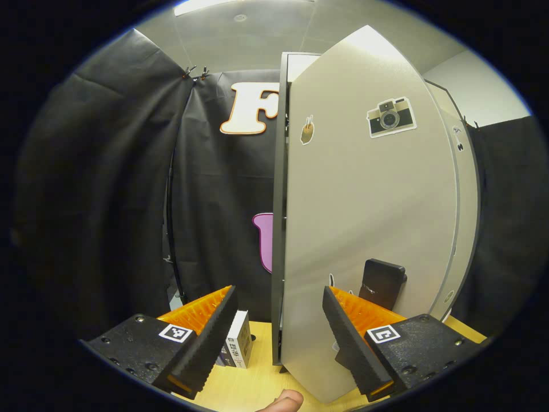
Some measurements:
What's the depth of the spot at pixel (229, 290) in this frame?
135 millimetres
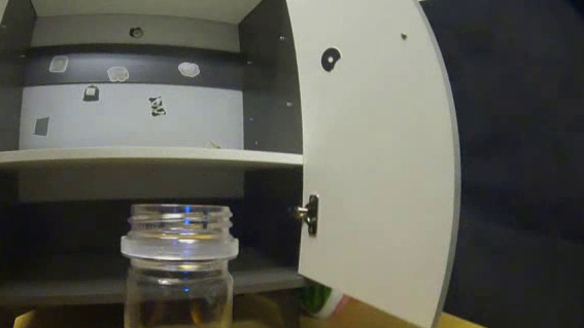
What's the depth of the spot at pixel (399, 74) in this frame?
358 millimetres
